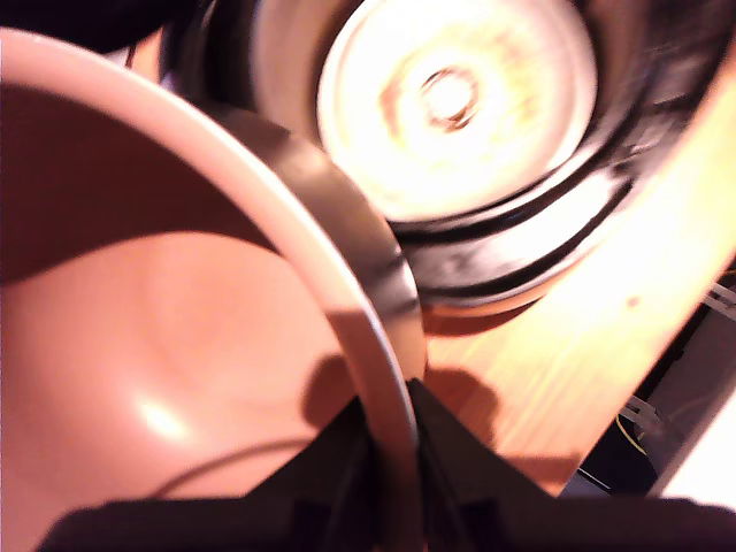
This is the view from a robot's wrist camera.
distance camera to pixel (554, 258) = 20.4 cm
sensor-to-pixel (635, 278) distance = 35.5 cm
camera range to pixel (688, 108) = 19.0 cm
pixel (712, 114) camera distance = 34.6 cm
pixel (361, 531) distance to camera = 9.8 cm
